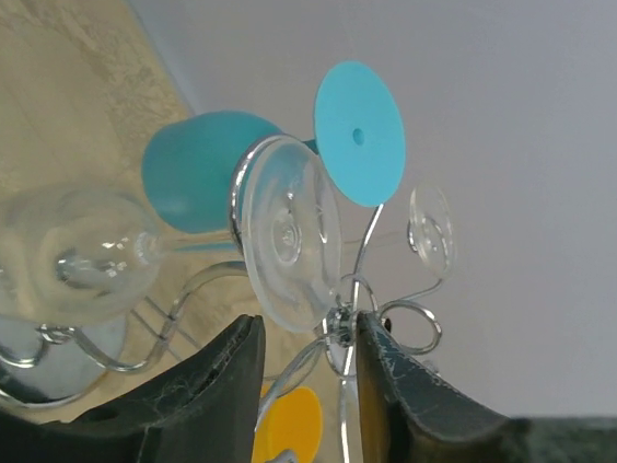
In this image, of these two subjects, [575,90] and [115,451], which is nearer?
[115,451]

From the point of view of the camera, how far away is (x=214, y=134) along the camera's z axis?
307 mm

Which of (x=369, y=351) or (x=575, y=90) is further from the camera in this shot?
(x=575, y=90)

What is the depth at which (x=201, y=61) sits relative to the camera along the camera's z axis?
577 millimetres

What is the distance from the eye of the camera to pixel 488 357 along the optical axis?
0.679 m

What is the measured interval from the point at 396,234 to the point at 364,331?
1.645 feet

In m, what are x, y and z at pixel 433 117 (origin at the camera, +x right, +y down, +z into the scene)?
(0.134, -0.121, 0.498)

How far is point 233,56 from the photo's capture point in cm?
55.5

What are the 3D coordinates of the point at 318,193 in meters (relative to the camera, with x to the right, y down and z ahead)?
(0.004, -0.015, 0.184)

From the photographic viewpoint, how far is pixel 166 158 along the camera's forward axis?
1.074ft

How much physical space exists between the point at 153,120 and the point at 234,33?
138 mm

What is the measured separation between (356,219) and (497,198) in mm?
185

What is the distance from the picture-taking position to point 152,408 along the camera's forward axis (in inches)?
2.94

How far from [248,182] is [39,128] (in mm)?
385

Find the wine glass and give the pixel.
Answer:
(89, 256)

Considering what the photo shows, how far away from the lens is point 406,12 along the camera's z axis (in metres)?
0.447

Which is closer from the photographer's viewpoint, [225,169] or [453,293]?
[225,169]

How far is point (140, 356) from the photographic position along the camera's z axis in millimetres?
511
